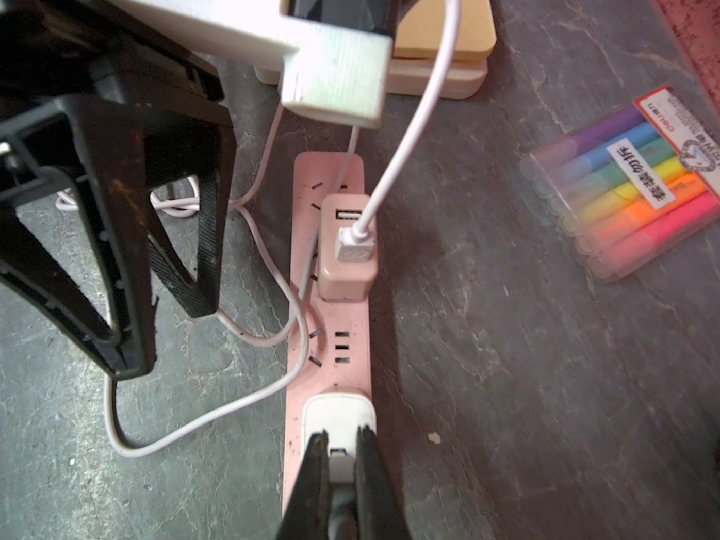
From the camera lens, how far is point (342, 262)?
0.153 metres

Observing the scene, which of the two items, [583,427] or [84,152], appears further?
[583,427]

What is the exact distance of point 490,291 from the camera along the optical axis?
23.6 centimetres

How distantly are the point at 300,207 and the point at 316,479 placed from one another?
0.155 m

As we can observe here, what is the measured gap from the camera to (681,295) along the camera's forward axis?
0.252 m

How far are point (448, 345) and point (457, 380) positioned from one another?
0.020 metres

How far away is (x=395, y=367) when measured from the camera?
21.6cm

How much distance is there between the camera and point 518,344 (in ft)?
0.752

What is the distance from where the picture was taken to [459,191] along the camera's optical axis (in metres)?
0.254

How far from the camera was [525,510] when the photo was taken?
0.669ft

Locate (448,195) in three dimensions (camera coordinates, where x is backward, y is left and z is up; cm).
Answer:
(-25.2, -6.2, 5.0)

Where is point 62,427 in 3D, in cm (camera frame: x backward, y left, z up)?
(-18.3, 16.7, -8.2)

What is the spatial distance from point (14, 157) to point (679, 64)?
1.466ft

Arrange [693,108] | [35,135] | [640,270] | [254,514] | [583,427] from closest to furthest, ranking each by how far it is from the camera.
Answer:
[35,135] < [254,514] < [583,427] < [640,270] < [693,108]

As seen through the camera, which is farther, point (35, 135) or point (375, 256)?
point (375, 256)

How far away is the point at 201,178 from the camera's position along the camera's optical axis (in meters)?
0.146

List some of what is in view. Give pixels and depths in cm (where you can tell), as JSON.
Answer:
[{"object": "white adapter", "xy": [339, 411], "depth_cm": 12.2}, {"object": "white cable", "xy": [406, 142]}, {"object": "pinkish adapter", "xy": [343, 277], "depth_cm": 15.3}]

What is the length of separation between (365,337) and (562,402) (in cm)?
12.9
